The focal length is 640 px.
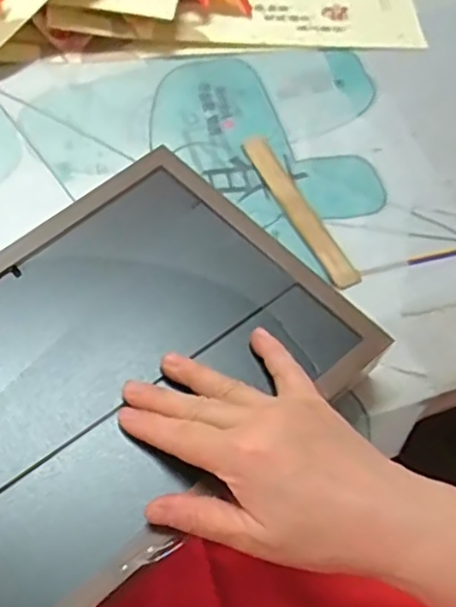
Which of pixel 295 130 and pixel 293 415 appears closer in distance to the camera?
pixel 293 415

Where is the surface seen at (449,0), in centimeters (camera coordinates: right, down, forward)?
(20.1, -28.0, 69.7)

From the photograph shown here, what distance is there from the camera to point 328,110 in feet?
1.85

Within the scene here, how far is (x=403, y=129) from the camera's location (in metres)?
0.57

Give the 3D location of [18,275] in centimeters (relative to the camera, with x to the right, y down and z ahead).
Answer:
(-12.9, -1.7, 38.4)

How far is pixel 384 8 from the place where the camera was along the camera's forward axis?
0.64 m

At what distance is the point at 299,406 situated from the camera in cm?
32.8

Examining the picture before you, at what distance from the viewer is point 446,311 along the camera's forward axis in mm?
468

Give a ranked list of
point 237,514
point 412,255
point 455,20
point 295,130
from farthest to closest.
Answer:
point 455,20 → point 295,130 → point 412,255 → point 237,514

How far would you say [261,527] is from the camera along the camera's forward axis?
0.29 m

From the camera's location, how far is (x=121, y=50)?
0.57 m

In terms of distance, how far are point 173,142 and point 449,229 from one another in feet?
0.70

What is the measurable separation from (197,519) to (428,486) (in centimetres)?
10.8

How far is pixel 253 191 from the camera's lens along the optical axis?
1.661ft

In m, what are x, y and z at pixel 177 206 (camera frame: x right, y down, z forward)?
(-0.035, -0.060, 0.425)

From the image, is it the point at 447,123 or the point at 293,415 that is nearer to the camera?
the point at 293,415

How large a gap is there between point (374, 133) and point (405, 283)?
0.14m

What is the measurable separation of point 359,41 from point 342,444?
1.382 feet

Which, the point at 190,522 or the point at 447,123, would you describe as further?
the point at 447,123

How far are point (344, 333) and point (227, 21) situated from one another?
338 mm

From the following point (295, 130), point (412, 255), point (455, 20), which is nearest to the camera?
point (412, 255)

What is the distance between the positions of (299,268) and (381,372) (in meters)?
0.09

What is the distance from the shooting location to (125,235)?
16.09 inches
